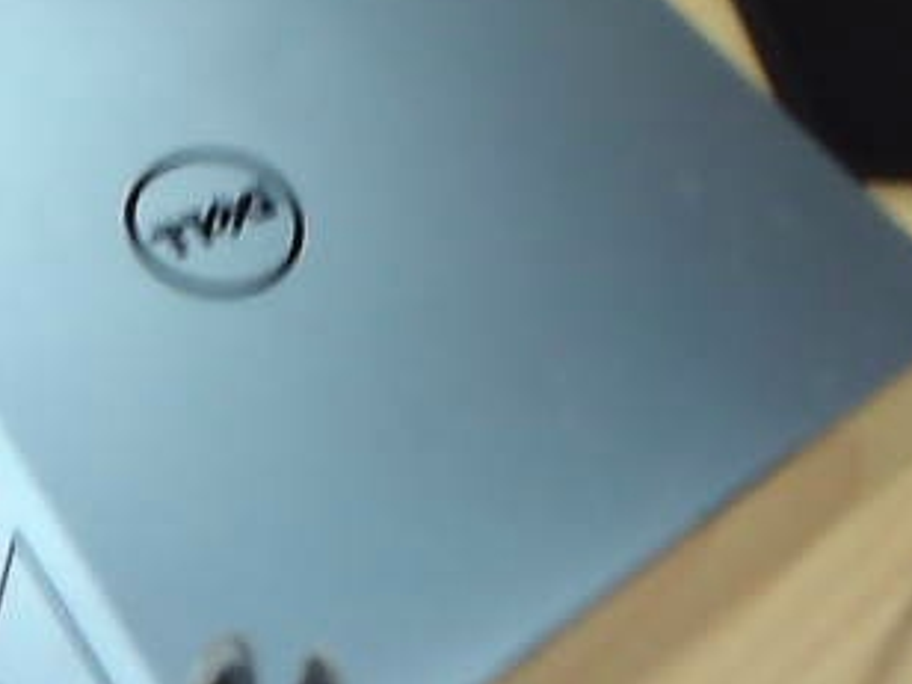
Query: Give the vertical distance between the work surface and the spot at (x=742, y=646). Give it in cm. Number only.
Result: 0.0
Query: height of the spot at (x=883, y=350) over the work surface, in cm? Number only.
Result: 1.9
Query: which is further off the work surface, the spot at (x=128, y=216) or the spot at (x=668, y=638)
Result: spot at (x=128, y=216)
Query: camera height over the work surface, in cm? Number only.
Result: 26.2
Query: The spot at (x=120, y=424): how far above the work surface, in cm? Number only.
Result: 2.1
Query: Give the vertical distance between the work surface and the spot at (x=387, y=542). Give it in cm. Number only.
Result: 2.0
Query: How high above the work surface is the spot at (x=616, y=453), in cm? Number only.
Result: 2.0
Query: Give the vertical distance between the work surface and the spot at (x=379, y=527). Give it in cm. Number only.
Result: 2.0
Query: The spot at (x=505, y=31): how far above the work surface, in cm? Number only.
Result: 2.1
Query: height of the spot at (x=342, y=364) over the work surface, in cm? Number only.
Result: 2.1
